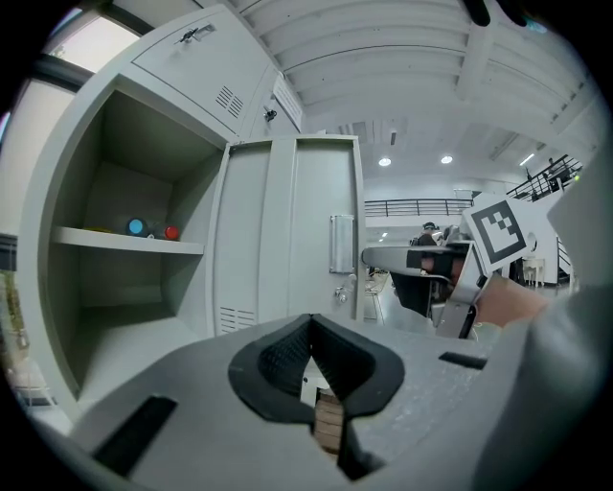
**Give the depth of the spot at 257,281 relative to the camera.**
approx. 21.7cm

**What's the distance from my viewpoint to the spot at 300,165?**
approx. 23.6cm

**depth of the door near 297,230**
approx. 22.2cm

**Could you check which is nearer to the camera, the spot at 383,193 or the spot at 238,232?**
the spot at 238,232

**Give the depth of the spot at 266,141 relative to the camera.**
approx. 23.5cm

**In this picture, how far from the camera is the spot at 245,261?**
approx. 22.4cm

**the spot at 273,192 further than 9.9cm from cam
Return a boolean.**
true

